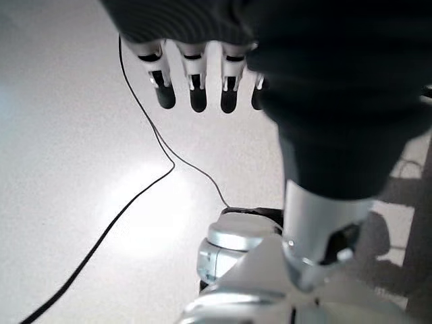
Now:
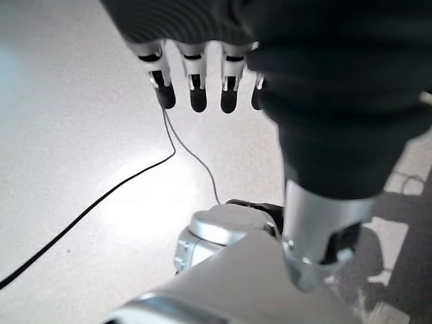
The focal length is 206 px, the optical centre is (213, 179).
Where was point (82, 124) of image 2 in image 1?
[73, 150]
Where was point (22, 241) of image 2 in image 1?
[25, 273]
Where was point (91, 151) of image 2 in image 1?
[84, 176]
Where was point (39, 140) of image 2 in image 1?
[31, 170]
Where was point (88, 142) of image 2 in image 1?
[80, 167]
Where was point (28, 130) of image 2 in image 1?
[18, 162]
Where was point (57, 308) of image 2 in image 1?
out of view
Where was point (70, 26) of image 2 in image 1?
[50, 55]
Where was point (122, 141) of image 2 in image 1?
[114, 162]
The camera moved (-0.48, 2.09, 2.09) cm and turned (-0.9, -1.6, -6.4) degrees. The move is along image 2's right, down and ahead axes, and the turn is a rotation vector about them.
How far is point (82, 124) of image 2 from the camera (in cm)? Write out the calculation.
Match in image 1: (73, 150)
Lens distortion: small
Corrected for the turn = (73, 150) rotated by (0.9, 1.6, 6.4) degrees = (85, 132)
Parallax in y = 132 - 124 = 8 px, too small to triangulate
Depth by eye ~ 65.8 cm
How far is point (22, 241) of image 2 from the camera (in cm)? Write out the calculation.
Match in image 1: (25, 273)
Lens distortion: small
Corrected for the turn = (25, 273) rotated by (0.9, 1.6, 6.4) degrees = (28, 246)
Parallax in x = 28 - 22 = 6 px, too small to triangulate
Depth by eye ~ 59.7 cm
